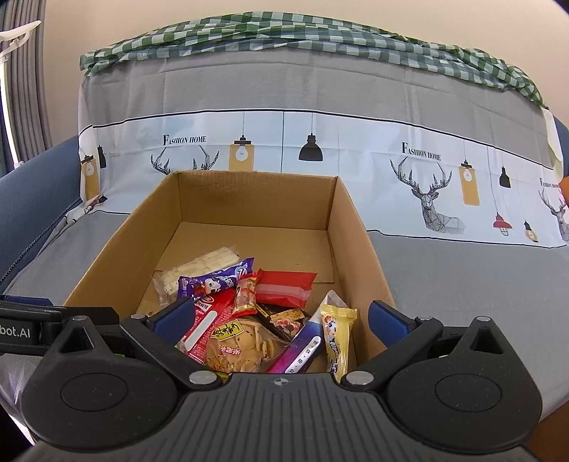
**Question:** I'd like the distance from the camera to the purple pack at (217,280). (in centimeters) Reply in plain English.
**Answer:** Looking through the camera, the purple pack at (217,280) is about 30.4 centimeters away.

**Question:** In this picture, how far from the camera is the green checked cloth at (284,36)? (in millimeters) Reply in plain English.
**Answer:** From the viewpoint of this photo, the green checked cloth at (284,36) is 519 millimeters away.

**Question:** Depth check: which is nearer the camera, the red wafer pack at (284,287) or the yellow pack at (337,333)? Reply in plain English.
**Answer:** Looking at the red wafer pack at (284,287) and the yellow pack at (337,333), what sits nearer the lens is the yellow pack.

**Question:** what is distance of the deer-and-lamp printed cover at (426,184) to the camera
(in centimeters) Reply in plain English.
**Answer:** The estimated depth of the deer-and-lamp printed cover at (426,184) from the camera is 58.6 centimeters.

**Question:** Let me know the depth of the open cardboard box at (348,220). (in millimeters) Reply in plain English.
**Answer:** The estimated depth of the open cardboard box at (348,220) from the camera is 340 millimeters.

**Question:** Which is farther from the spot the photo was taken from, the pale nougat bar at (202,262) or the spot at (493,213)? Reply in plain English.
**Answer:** Comparing the pale nougat bar at (202,262) with the spot at (493,213), the object at greater depth is the spot at (493,213).

